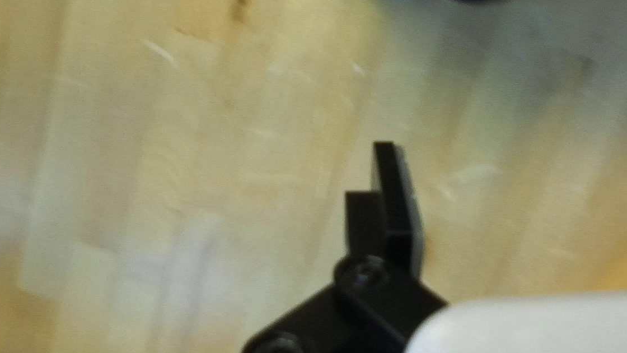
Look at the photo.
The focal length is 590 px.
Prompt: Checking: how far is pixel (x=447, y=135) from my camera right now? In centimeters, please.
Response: 33.4 centimeters.

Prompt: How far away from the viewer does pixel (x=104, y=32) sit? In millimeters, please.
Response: 327 millimeters.

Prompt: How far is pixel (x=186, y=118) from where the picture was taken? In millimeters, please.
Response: 339 millimeters.

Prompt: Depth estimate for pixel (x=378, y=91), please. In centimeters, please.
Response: 32.9 centimeters.

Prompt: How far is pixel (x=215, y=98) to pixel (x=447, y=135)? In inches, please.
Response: 5.3 inches.

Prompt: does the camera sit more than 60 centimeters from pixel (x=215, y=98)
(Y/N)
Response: N.

